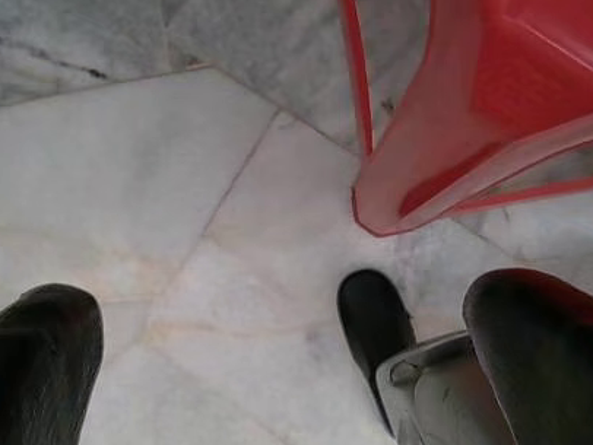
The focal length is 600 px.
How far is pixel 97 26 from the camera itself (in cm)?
67.4

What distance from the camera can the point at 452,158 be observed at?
1.020 feet

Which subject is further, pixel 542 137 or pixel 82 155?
pixel 82 155

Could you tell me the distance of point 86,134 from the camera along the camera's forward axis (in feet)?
2.211

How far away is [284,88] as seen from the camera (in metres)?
0.660

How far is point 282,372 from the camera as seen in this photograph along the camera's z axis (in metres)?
0.653

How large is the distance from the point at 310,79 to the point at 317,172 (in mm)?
101

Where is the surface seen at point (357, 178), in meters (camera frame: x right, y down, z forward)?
(0.061, -0.044, 0.627)

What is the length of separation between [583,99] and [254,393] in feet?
1.703

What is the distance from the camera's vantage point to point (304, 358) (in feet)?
2.141

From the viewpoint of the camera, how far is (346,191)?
0.654 m

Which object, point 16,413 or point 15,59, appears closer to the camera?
point 16,413

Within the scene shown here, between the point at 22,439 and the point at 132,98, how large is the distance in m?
0.649

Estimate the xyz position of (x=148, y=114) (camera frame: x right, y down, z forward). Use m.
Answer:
(-0.169, -0.121, 0.670)

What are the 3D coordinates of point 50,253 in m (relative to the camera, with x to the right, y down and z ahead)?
(-0.291, 0.037, 0.675)

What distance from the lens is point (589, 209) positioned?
0.643m

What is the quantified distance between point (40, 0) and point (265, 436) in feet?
1.850

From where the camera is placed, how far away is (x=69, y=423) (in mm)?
80

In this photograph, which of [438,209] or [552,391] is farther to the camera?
[438,209]

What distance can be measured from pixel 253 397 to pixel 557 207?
38.5cm

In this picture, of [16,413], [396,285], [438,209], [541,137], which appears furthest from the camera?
[396,285]

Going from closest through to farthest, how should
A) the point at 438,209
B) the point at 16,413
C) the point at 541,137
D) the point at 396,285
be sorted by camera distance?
1. the point at 16,413
2. the point at 541,137
3. the point at 438,209
4. the point at 396,285

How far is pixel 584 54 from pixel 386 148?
0.221 meters
